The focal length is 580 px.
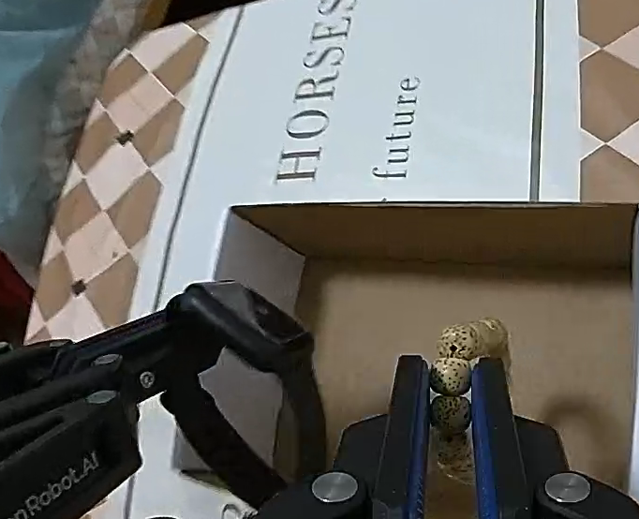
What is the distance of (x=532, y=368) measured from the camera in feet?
0.77

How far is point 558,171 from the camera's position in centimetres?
25.8

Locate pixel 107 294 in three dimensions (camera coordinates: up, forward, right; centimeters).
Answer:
(-2.5, 38.0, -14.8)

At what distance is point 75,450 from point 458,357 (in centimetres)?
8.7

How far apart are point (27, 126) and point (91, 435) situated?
432 millimetres

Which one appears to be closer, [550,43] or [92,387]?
[92,387]

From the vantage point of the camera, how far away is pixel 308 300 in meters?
0.30

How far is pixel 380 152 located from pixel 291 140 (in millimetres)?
62

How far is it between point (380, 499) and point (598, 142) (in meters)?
0.23

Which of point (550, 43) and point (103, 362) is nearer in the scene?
point (103, 362)

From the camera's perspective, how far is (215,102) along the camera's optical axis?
38.8 centimetres

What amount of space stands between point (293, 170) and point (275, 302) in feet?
0.29

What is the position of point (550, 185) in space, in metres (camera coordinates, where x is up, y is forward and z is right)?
(0.035, 0.258, 0.109)

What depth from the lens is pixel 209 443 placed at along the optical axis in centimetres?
17.9

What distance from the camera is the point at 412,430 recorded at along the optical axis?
0.09m

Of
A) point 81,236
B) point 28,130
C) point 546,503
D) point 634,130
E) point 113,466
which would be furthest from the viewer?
point 28,130

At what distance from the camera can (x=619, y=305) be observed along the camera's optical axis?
22.3cm

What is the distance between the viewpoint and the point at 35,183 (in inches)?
18.53

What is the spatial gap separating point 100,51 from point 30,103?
0.12m

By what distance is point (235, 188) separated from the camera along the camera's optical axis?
35.3cm

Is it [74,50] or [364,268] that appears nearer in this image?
[364,268]

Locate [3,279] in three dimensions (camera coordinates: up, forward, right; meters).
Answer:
(-0.027, 0.591, -0.366)

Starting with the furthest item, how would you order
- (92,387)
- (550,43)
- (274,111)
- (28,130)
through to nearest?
(28,130)
(274,111)
(550,43)
(92,387)
